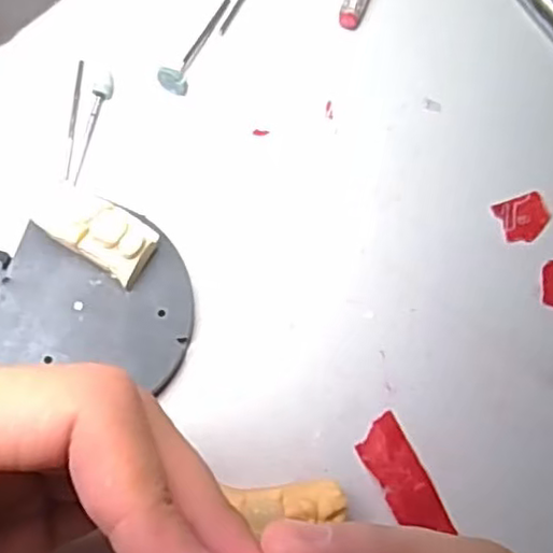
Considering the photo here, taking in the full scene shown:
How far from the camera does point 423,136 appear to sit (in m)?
0.248

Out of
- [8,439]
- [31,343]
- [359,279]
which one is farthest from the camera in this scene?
[359,279]

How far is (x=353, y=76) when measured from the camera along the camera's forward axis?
0.830ft

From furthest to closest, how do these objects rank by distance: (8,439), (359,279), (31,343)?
(359,279)
(31,343)
(8,439)

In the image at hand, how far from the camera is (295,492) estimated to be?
202mm

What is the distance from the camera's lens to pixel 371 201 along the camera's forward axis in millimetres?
242

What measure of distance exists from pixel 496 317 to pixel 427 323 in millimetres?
22

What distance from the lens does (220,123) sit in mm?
247

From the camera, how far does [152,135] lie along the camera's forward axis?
0.245m

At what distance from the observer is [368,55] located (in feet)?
0.836

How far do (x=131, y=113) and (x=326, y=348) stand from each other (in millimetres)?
104

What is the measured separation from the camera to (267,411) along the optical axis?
0.737 feet

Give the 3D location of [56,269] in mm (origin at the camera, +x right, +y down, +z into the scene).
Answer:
(-69, -2, 221)

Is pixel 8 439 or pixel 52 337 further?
pixel 52 337

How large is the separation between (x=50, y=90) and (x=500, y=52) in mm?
158

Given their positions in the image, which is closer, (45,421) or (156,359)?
(45,421)

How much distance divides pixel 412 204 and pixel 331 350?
56 mm

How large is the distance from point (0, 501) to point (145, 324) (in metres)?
0.072

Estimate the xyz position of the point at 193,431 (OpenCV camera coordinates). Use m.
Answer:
(-0.026, 0.048, 0.219)

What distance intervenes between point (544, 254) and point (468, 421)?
2.40 inches

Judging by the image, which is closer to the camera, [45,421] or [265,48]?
[45,421]

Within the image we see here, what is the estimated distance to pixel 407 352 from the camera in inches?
9.01

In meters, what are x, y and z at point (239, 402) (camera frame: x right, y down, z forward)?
(-0.012, 0.040, 0.225)
